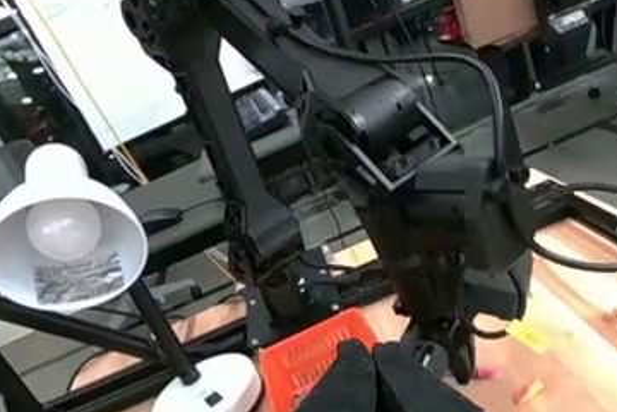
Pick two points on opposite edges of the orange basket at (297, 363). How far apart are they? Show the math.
Actual size ≈ 12.5 cm
Opposite edges: (266, 392), (360, 312)
Apparent size = √((360 - 266)² + (392 - 312)²) = 123 px
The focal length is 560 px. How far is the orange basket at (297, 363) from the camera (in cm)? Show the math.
Depth = focal length × actual size / apparent size = 560 × 12.5 / 123 = 56.9 cm
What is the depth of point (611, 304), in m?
0.522
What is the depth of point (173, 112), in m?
3.037
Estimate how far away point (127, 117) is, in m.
2.996
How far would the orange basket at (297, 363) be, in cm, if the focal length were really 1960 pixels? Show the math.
Depth = focal length × actual size / apparent size = 1960 × 12.5 / 123 = 199.2 cm
